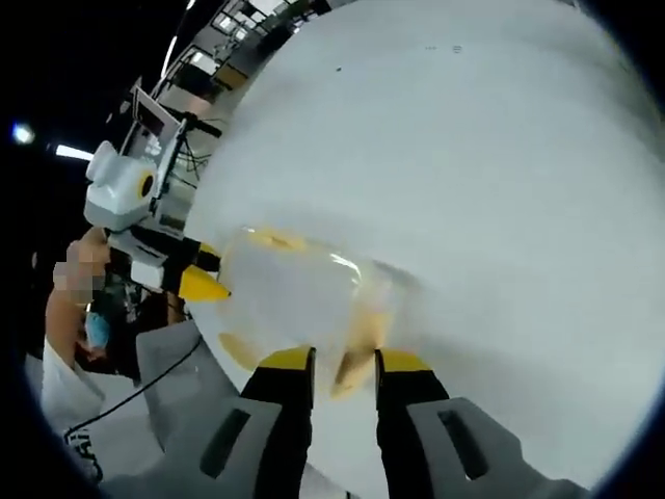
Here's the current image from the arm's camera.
- Calculate the distance from the point at <416, 346> to the point at <336, 95>.
Options: 19.0 centimetres | 35.6 centimetres | 66.9 centimetres
- 35.6 centimetres
- What's the distance to the point at <366, 67> from the camera position?
Options: 47.4 centimetres | 14.6 centimetres | 8.1 centimetres | 26.3 centimetres
- 26.3 centimetres
- The point at <295, 224> and the point at <416, 346>: which one is nearer to the camera?
Options: the point at <416, 346> | the point at <295, 224>
- the point at <416, 346>
